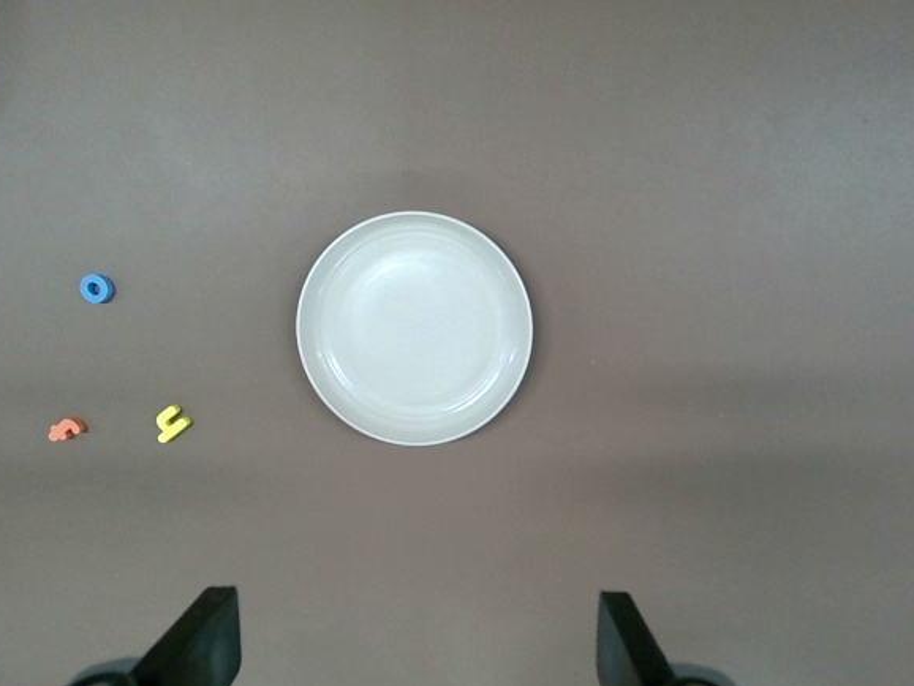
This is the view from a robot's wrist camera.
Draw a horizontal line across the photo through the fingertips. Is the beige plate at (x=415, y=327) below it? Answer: No.
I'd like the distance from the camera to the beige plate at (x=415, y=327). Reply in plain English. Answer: Somewhere near 53.4 centimetres.
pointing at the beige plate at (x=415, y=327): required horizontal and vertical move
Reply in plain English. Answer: Shift 2.8 centimetres left and 6.3 centimetres up.
